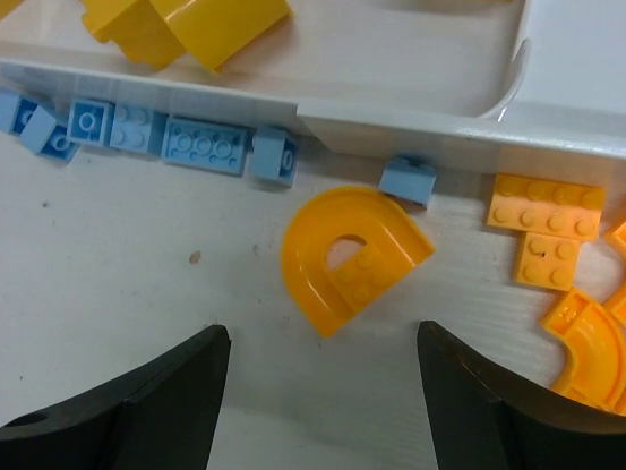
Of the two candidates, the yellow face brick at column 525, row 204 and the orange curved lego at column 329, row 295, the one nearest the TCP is the orange curved lego.
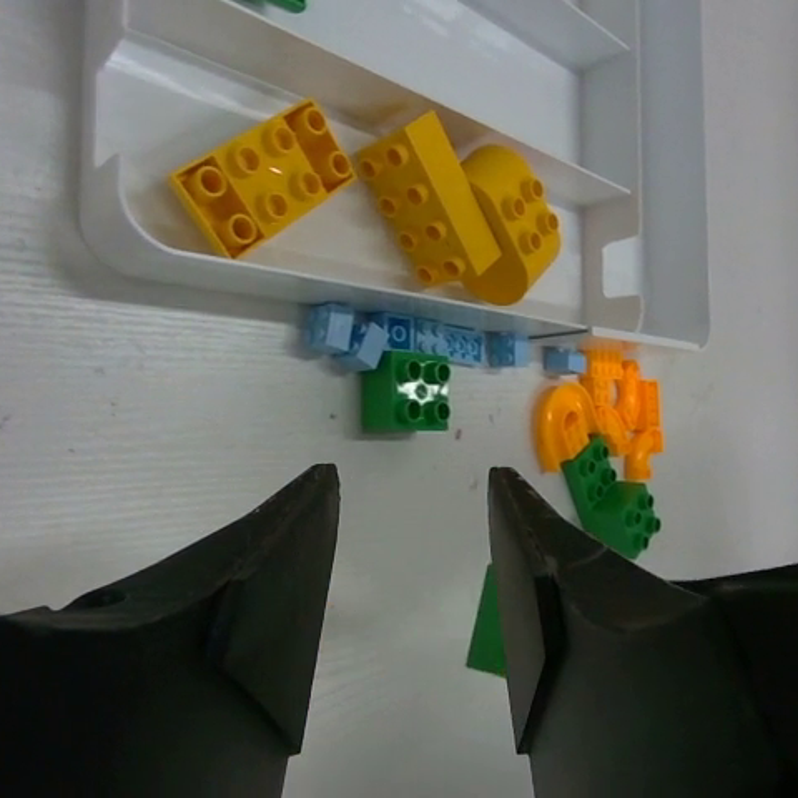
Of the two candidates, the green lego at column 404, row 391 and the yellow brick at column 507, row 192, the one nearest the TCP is the green lego.
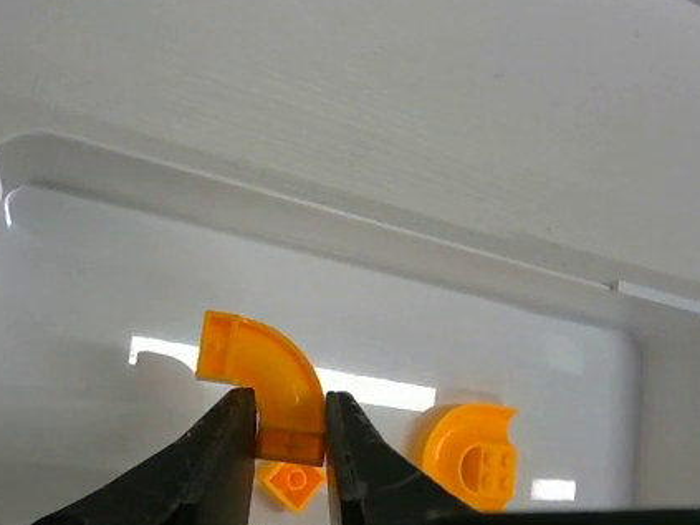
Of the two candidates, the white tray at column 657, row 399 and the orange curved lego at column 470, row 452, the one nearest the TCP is the orange curved lego.
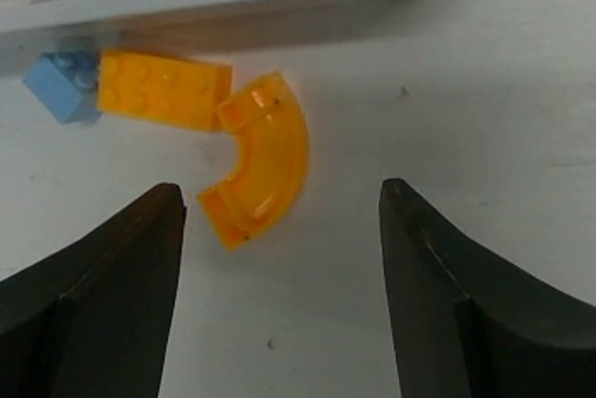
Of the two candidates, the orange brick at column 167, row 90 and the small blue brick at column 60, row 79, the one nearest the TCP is the orange brick.
